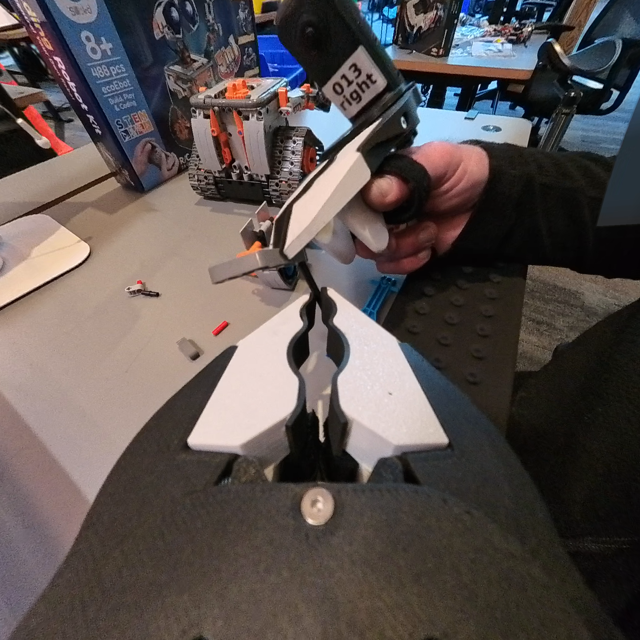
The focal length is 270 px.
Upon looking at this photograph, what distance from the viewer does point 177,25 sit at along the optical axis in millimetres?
354

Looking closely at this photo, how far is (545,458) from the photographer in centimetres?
17.2

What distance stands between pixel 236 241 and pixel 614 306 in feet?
5.506

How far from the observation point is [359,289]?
0.880 feet

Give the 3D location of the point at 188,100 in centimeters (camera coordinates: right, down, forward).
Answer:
(-19.7, -32.9, 40.3)

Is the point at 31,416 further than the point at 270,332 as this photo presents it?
Yes

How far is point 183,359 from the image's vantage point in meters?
0.227

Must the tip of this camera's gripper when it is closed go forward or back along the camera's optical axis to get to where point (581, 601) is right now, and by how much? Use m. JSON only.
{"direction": "back", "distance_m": 0.110}

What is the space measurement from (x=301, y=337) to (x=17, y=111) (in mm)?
1671

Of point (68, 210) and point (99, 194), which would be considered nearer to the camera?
point (68, 210)

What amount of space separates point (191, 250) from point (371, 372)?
0.303 meters

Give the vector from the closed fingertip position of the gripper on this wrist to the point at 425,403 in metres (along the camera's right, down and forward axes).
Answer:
(0.029, 0.038, -0.079)

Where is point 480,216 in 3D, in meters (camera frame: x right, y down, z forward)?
(0.130, -0.084, 0.217)

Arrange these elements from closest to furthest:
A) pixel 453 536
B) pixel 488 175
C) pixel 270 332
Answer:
pixel 453 536 → pixel 270 332 → pixel 488 175

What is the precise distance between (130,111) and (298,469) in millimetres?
465

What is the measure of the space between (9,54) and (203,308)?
5.017 m

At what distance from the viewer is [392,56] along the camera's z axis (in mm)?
1373

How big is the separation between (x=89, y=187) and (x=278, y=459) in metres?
0.552

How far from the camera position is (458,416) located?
7.0 centimetres

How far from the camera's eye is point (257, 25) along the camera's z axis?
202.1 centimetres

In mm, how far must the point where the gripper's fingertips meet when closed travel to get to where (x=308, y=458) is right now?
107

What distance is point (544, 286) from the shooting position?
51.33 inches

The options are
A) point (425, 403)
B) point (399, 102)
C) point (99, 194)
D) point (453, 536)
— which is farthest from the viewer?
point (99, 194)

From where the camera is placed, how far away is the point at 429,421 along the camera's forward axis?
2.70 inches

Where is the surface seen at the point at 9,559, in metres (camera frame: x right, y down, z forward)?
(-0.175, 0.135, 0.152)

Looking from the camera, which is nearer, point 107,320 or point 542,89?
point 107,320

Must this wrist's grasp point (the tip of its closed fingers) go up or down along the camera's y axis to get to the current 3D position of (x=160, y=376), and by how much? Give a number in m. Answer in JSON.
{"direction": "down", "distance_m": 0.062}
